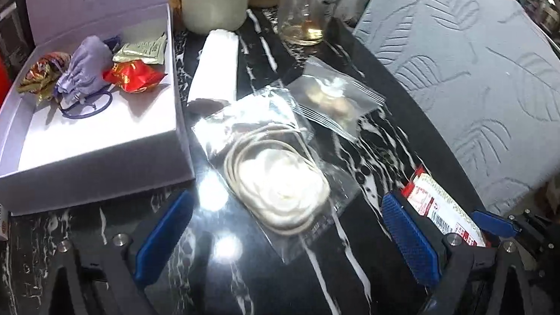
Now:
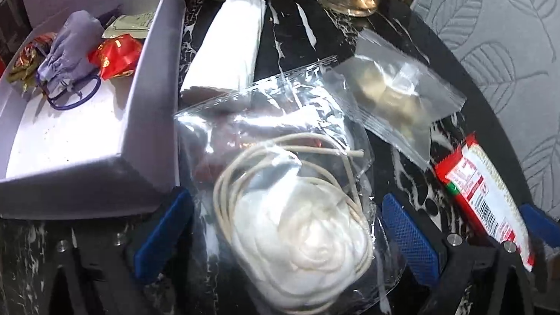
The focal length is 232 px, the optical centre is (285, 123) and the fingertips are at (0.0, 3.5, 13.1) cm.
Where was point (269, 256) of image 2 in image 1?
[265, 193]
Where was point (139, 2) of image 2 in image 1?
[136, 33]
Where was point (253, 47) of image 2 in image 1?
[234, 71]
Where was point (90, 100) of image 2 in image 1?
[105, 110]
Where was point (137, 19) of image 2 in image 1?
[138, 47]
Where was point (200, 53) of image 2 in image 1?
[196, 75]
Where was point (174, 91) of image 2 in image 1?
[178, 103]
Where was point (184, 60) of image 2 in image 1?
[181, 81]
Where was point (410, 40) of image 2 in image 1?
[349, 60]
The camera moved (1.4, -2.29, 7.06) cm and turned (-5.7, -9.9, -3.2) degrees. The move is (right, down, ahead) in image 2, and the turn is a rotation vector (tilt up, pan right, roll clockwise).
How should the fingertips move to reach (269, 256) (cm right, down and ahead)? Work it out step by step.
In image 1: (265, 193)
Lens distortion: too large to triangulate
Depth by eye ≈ 7.8 cm
Right of the camera ≈ -0.6 cm
Down from the camera ≈ 5.1 cm
Offset = (right, down, depth) − fingertips = (-0.6, 5.1, 7.8) − (0.0, 3.5, 13.1) = (-0.6, 1.6, -5.3) cm
Would closing now pinch that exact spot? no
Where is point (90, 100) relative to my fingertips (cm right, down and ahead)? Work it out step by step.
In image 1: (105, 110)
Lens distortion: too large to triangulate
Depth by eye ≈ 14.3 cm
Right of the camera ≈ -16.4 cm
Down from the camera ≈ -1.9 cm
Offset = (right, down, depth) − fingertips = (-16.4, -1.9, 14.3) − (0.0, 3.5, 13.1) = (-16.4, -5.4, 1.2) cm
Would closing now pinch that exact spot? no
